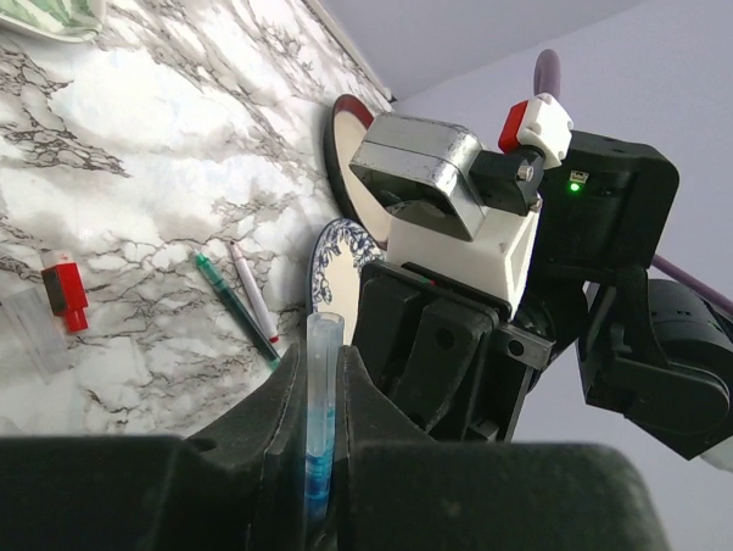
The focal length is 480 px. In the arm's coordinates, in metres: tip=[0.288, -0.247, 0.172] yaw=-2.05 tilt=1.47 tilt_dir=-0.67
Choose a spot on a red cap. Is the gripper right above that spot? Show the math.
Red cap: at (77, 323)
Spot straight below the gripper: (31, 416)
Offset right in the picture ~ 0.002 m
Offset up in the picture ~ 0.045 m
Picture right, in the arm's axes = (cos(yaw), sin(yaw)) = (cos(-2.05), sin(-2.05)) = (-0.461, -0.887)
Picture up, in the arm's axes = (-sin(yaw), cos(yaw)) = (0.887, -0.461)
Move = offset right * picture right + offset up * picture up = 0.002 * (-0.461, -0.887) + 0.045 * (0.887, -0.461) = (0.039, -0.023) m
New position = tip + move = (0.288, -0.247) + (0.039, -0.023) = (0.327, -0.270) m
Length of the move = sqrt(0.039**2 + (-0.023)**2) = 0.045 m
Lined up (within 0.02 m)? 0.045 >= 0.02, so no
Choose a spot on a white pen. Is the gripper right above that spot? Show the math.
White pen: at (266, 322)
Spot straight below the gripper: (31, 416)
Offset right in the picture ~ 0.147 m
Offset up in the picture ~ 0.105 m
Picture right, in the arm's axes = (cos(yaw), sin(yaw)) = (cos(-2.05), sin(-2.05)) = (-0.461, -0.887)
Picture up, in the arm's axes = (-sin(yaw), cos(yaw)) = (0.887, -0.461)
Move = offset right * picture right + offset up * picture up = 0.147 * (-0.461, -0.887) + 0.105 * (0.887, -0.461) = (0.025, -0.179) m
New position = tip + move = (0.288, -0.247) + (0.025, -0.179) = (0.313, -0.426) m
Length of the move = sqrt(0.025**2 + (-0.179)**2) = 0.181 m
Lined up (within 0.02 m)? 0.181 >= 0.02, so no
